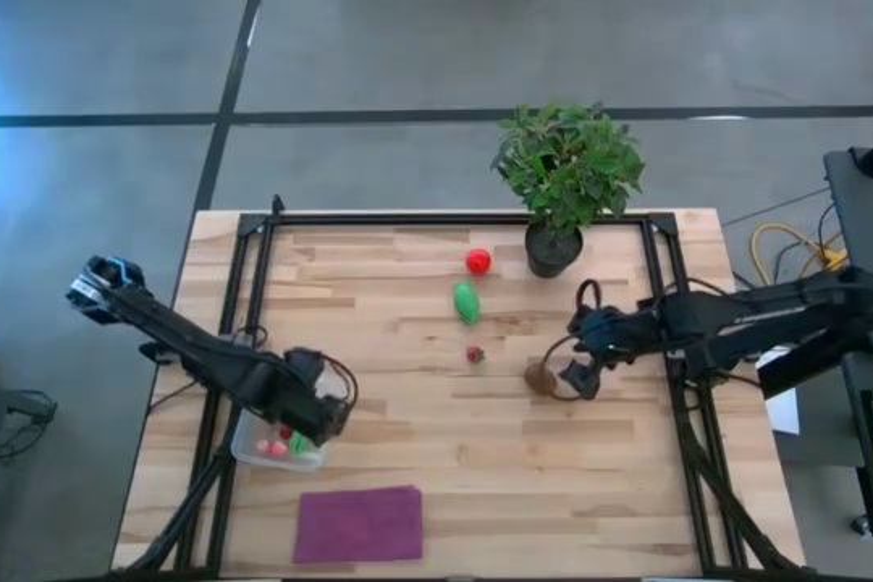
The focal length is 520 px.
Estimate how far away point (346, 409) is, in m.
0.823
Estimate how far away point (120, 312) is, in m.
0.644
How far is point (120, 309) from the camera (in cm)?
64.4
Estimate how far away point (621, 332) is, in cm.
73.1
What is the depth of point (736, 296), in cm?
71.2
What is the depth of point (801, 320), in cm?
77.6
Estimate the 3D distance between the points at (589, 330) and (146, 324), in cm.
60.4
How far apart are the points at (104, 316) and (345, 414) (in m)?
0.363
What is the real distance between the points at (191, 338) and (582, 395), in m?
0.580
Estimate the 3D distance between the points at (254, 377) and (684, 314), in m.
0.588
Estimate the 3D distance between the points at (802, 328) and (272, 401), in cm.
78.3
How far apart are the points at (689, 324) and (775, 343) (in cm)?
21.6
